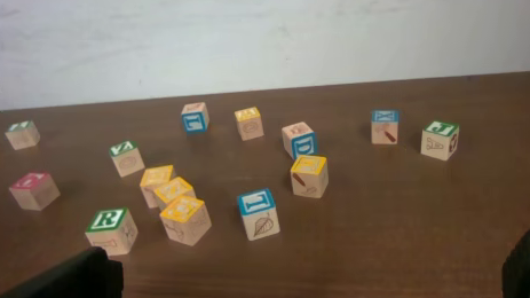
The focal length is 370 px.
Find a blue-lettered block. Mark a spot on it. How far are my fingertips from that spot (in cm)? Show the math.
Where the fingertips would meet: at (292, 271), depth ~ 9.5 cm
Blue-lettered block: at (196, 118), depth ~ 53.1 cm
Forward = object depth - fingertip depth = 53.1 - 9.5 = 43.6 cm
Right of the fingertips ~ -13.8 cm
Down from the fingertips ~ -5.8 cm
Straight-line distance = sqrt(forward**2 + right**2 + down**2) = sqrt(43.6**2 + (-13.8)**2 + (-5.8)**2) = 46.1 cm
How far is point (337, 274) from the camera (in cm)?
29.8
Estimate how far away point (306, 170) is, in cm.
37.4
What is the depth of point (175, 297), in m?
0.295
